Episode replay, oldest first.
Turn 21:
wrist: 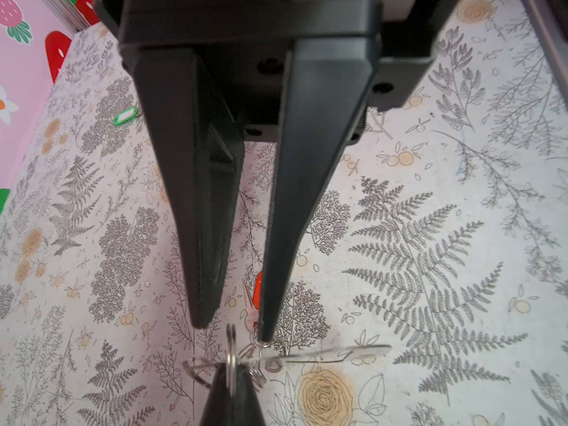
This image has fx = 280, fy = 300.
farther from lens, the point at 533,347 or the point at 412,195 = point at 412,195
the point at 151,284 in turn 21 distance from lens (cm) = 28.5
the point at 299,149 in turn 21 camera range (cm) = 7.6
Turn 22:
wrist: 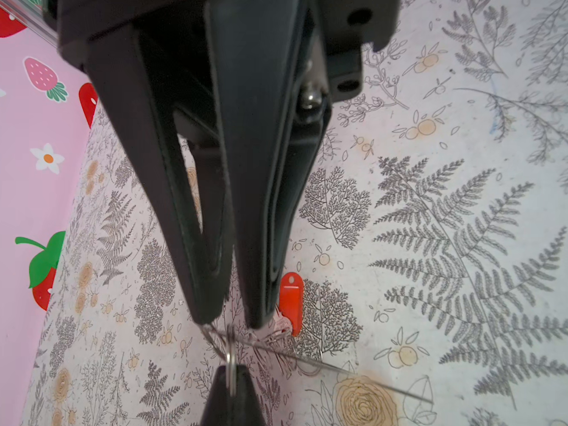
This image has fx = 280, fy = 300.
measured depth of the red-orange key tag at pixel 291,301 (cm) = 24.4
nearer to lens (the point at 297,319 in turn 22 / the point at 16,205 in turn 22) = point at 297,319 in turn 22
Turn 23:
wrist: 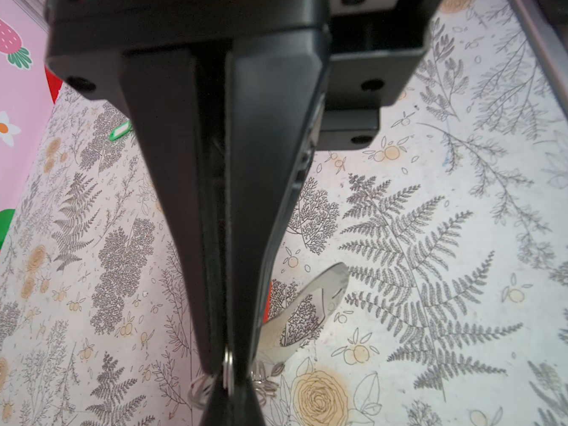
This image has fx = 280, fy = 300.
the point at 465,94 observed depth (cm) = 27.0
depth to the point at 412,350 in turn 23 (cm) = 21.0
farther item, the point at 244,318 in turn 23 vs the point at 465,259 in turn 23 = point at 465,259 in turn 23
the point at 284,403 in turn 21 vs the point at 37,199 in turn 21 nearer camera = point at 284,403 in turn 21
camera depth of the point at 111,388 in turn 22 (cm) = 30.8
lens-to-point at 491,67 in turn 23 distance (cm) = 27.2
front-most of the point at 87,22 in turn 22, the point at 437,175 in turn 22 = point at 87,22 in turn 22
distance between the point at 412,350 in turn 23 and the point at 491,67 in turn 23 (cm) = 22.5
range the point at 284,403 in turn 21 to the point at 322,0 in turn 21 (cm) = 23.5
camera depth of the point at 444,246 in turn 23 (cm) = 22.9
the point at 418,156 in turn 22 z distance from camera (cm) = 23.9
